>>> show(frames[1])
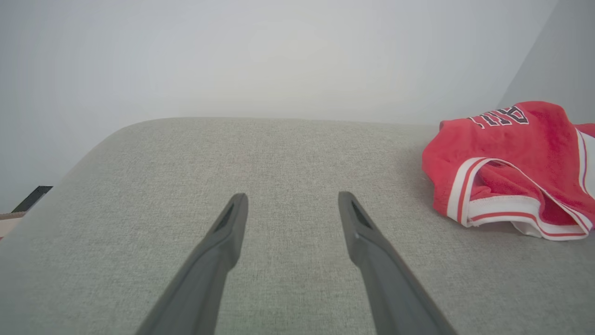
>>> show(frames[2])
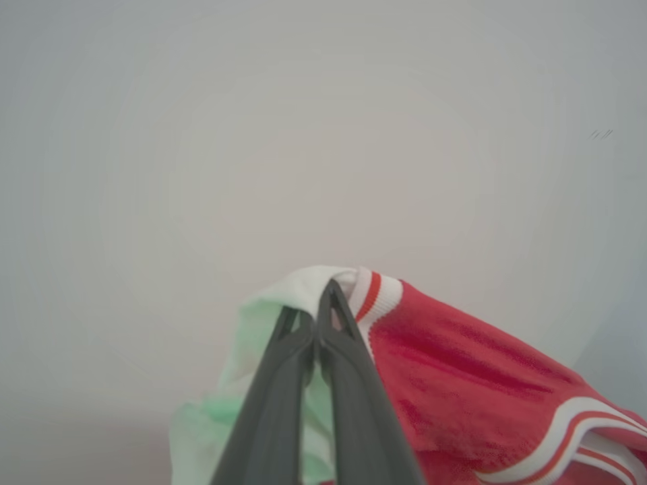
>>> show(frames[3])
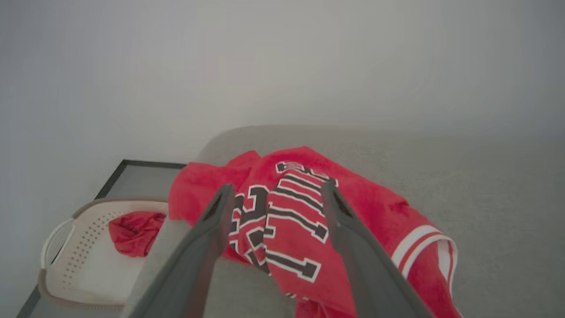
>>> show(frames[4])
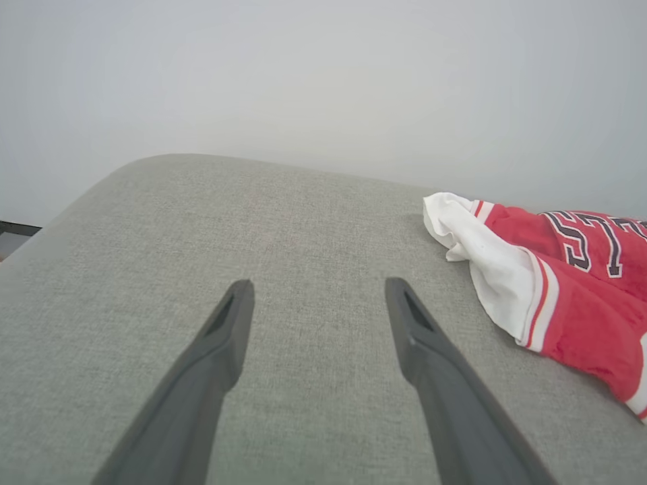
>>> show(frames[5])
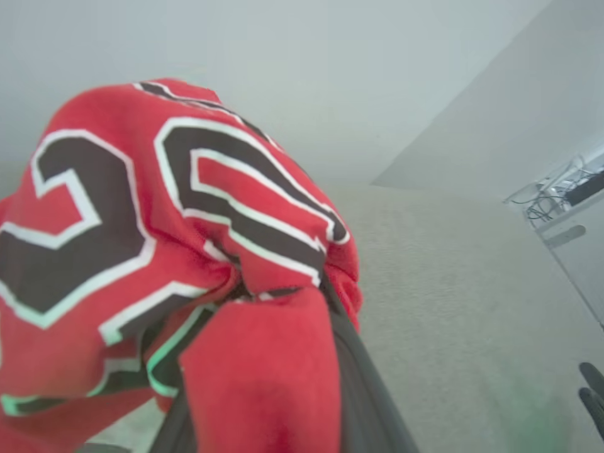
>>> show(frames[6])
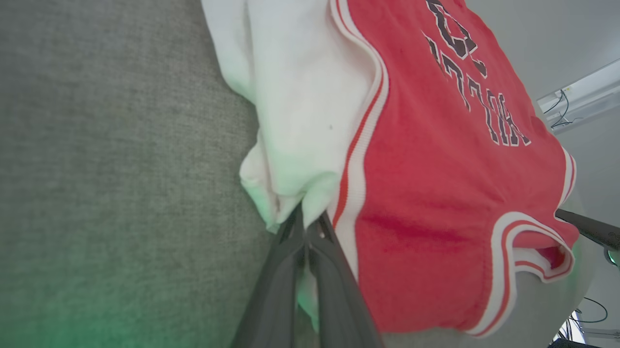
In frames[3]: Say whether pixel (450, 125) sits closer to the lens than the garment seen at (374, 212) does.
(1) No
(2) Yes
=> (1) No
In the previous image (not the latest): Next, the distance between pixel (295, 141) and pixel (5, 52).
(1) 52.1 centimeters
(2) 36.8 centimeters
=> (2) 36.8 centimeters
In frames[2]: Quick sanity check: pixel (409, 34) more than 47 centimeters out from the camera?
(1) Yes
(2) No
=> (2) No
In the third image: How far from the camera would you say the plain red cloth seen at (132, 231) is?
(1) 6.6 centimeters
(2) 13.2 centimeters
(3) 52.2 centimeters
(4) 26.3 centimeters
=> (3) 52.2 centimeters
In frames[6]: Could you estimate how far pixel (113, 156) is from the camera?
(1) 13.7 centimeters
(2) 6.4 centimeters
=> (2) 6.4 centimeters
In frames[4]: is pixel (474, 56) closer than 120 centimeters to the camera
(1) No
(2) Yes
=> (2) Yes
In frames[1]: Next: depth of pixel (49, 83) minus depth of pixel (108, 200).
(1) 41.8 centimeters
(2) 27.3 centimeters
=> (2) 27.3 centimeters
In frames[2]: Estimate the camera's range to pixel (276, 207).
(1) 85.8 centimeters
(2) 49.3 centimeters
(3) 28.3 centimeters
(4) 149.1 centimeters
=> (3) 28.3 centimeters
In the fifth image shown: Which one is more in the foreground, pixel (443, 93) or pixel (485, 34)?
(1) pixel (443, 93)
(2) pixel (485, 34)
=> (2) pixel (485, 34)
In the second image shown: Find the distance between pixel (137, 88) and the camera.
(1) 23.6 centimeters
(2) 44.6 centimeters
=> (1) 23.6 centimeters
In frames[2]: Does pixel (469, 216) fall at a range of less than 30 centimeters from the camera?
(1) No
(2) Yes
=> (1) No
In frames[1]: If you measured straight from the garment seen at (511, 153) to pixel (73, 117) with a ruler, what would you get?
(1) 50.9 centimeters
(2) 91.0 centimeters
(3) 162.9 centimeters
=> (2) 91.0 centimeters
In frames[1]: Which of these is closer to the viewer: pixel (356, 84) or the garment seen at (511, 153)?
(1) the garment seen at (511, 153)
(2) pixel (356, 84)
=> (1) the garment seen at (511, 153)
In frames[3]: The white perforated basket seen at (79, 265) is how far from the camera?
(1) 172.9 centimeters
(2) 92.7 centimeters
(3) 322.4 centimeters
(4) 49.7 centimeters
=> (4) 49.7 centimeters
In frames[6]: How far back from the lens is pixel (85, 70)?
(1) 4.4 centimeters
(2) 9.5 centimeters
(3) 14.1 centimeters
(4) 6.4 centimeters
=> (4) 6.4 centimeters
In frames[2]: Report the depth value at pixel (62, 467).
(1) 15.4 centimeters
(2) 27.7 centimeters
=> (2) 27.7 centimeters
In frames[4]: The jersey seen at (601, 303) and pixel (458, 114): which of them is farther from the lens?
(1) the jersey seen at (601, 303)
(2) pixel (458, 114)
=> (2) pixel (458, 114)
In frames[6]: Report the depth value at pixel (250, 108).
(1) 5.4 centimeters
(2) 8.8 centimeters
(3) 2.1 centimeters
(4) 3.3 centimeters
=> (2) 8.8 centimeters
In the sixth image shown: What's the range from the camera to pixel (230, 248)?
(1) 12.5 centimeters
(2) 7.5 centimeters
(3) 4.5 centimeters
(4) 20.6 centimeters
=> (2) 7.5 centimeters
